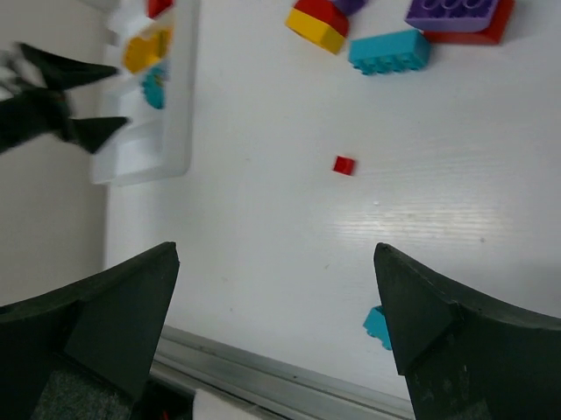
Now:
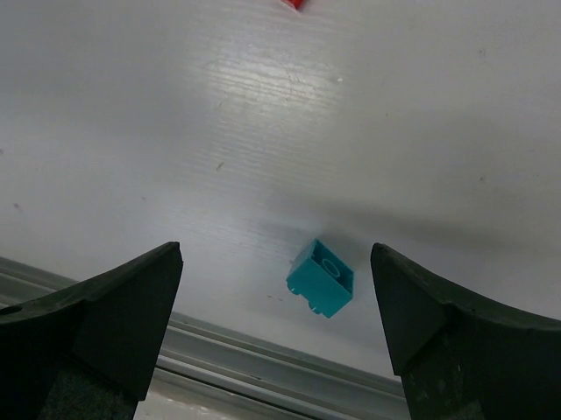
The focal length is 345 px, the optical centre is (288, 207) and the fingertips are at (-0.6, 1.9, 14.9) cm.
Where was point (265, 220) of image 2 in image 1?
[356, 293]
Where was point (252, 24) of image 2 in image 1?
[331, 188]
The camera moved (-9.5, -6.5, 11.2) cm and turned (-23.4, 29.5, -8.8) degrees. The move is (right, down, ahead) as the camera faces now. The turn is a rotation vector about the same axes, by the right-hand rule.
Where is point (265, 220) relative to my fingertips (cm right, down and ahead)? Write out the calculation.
Match in image 1: (356, 293)
Lens distortion: small
Corrected for the turn = (356, 293) rotated by (23.4, -29.5, 8.8) degrees = (169, 143)
Parallax in x = 169 - 265 = -96 px
Pixels from centre = 169 - 288 = -119 px
Depth = (focal length * move right - pixels from centre * move ahead) / parallax = (345 * (-9.5) - (-119) * 11.2) / (-96) = (-3277.5 - (-1332.8)) / (-96) = -1944.7 / (-96) = 20.3 cm
Right of the camera = (x - centre x) * depth / focal length = (265 - 288) * 20.3 / 345 = -1.4 cm
Down from the camera = (y - centre y) * depth / focal length = (220 - 207) * 20.3 / 345 = 0.8 cm
From the fingertips = (right, down, depth) - fingertips = (-1.4, 0.8, 20.3) - (-0.6, 1.9, 14.9) = (-0.8, -1.1, 5.4) cm
Between the fingers? no
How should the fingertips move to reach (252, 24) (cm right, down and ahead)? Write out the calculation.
Match in image 1: (331, 188)
Lens distortion: small
Corrected for the turn = (331, 188) rotated by (23.4, -29.5, 8.8) degrees = (154, 17)
Parallax in x = 154 - 252 = -98 px
Pixels from centre = 154 - 288 = -134 px
Depth = (focal length * move right - pixels from centre * move ahead) / parallax = (345 * (-9.5) - (-134) * 11.2) / (-98) = (-3277.5 - (-1500.8)) / (-98) = -1776.7 / (-98) = 18.1 cm
Right of the camera = (x - centre x) * depth / focal length = (252 - 288) * 18.1 / 345 = -1.9 cm
Down from the camera = (y - centre y) * depth / focal length = (24 - 207) * 18.1 / 345 = -9.6 cm
From the fingertips = (right, down, depth) - fingertips = (-1.9, -9.6, 18.1) - (-0.6, 1.9, 14.9) = (-1.3, -11.5, 3.2) cm
Between the fingers? no
